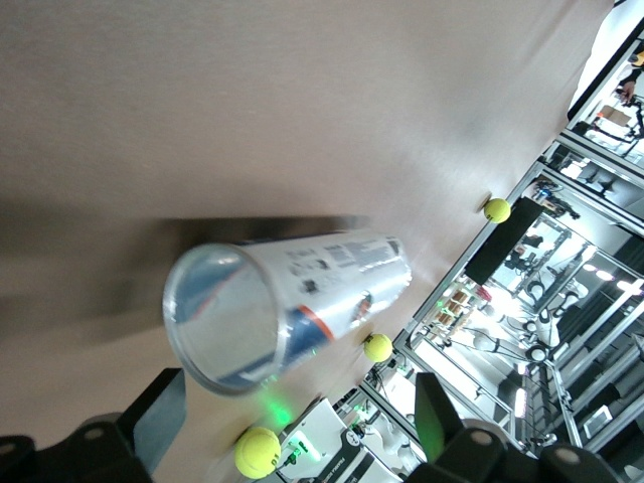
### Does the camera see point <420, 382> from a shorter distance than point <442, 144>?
yes

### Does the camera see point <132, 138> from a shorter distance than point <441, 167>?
yes

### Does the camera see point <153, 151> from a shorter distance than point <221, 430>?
yes

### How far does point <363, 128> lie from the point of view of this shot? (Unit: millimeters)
267mm

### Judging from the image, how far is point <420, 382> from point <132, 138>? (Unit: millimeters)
137mm

